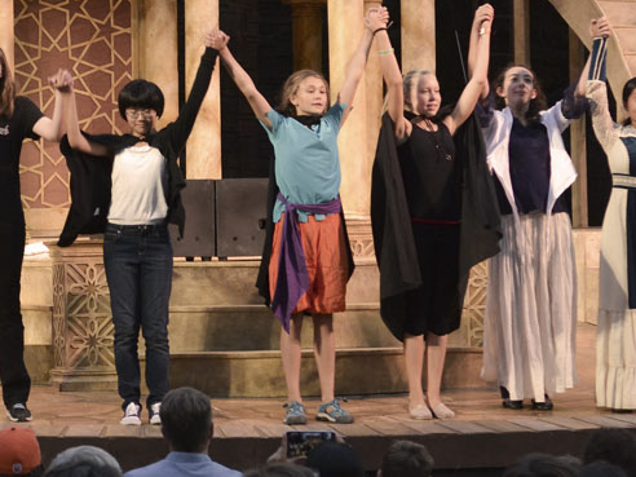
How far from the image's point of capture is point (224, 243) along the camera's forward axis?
8.59 m

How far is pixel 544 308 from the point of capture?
731cm

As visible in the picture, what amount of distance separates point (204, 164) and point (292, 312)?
410 centimetres

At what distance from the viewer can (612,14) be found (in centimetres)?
1289

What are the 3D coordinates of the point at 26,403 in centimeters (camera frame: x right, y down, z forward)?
(-106, 61, 710)

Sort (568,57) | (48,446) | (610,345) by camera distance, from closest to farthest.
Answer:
(48,446), (610,345), (568,57)

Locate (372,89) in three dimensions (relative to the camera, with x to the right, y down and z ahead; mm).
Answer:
(313, -856, 11344)

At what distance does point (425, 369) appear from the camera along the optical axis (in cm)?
752

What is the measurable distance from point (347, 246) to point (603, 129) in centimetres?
106

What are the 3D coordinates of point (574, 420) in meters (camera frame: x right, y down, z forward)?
(0.87, 0.62, 6.78)

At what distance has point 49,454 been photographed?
20.2 ft

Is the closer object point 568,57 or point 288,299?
point 288,299

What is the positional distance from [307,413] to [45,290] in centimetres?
167

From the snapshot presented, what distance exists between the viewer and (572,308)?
24.3 feet

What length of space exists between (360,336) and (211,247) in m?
0.82

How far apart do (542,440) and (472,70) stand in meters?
1.44

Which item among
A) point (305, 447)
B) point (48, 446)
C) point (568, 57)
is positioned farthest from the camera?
point (568, 57)

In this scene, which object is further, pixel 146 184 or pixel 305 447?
pixel 146 184

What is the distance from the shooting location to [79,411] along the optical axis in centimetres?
722

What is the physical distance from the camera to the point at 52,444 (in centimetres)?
617

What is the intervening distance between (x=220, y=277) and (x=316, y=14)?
564cm

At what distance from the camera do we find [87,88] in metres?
11.2

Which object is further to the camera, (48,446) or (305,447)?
(48,446)
